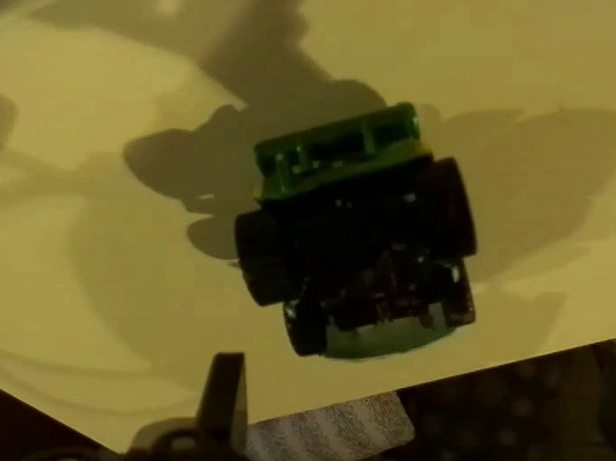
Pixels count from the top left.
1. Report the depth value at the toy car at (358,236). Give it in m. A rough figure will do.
around 0.18 meters
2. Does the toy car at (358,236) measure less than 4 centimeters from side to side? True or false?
false
